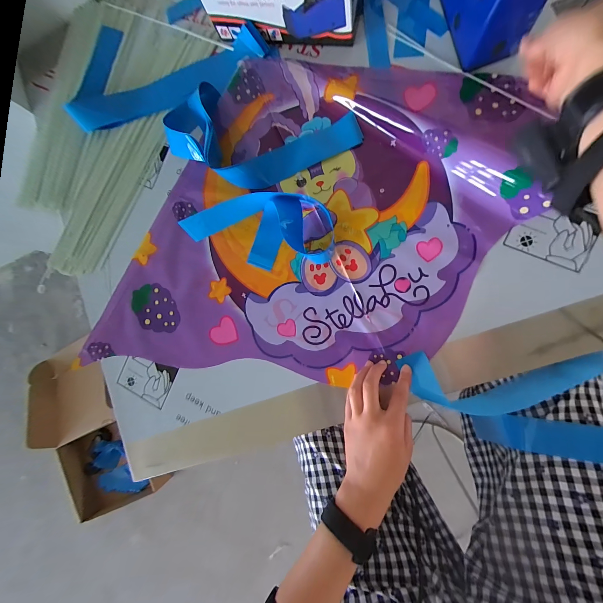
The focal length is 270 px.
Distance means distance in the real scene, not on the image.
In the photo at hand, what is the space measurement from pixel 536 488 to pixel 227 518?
1.041 m

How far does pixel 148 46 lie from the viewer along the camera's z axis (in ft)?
1.536

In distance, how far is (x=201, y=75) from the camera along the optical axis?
441 millimetres

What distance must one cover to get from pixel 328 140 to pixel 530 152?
9.70 inches

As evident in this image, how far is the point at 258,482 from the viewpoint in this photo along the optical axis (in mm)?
973

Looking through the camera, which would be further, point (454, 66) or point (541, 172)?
point (454, 66)

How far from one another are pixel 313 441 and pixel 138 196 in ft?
1.572

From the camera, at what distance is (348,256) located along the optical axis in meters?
0.386

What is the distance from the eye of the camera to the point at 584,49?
0.753ft

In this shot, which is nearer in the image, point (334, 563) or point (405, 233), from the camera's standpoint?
point (334, 563)

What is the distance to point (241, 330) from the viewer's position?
418mm

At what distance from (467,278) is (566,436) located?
0.733 ft

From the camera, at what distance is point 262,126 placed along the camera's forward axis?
1.364 feet

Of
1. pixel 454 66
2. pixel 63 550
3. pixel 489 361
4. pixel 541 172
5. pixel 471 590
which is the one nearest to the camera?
pixel 541 172

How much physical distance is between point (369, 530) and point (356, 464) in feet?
0.204

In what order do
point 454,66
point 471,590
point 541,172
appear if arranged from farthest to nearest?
point 454,66 > point 471,590 > point 541,172

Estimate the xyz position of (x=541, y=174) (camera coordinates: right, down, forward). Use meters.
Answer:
(0.232, -0.122, 0.258)

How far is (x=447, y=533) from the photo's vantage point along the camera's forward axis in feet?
1.231

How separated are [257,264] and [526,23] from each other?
1.409 feet

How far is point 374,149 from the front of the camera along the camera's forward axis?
38.3cm

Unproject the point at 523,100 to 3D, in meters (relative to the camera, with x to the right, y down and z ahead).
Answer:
(0.284, -0.257, 0.345)

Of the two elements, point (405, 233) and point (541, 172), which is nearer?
point (541, 172)

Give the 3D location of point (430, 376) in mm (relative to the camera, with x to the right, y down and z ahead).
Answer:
(167, 97, 344)
